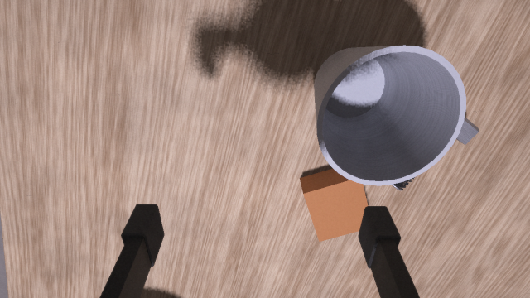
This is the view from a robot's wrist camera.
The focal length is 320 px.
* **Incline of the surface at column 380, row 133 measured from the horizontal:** 81°
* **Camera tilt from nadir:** 26°
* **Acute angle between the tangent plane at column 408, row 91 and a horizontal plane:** 81°
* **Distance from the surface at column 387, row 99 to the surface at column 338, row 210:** 0.10 metres
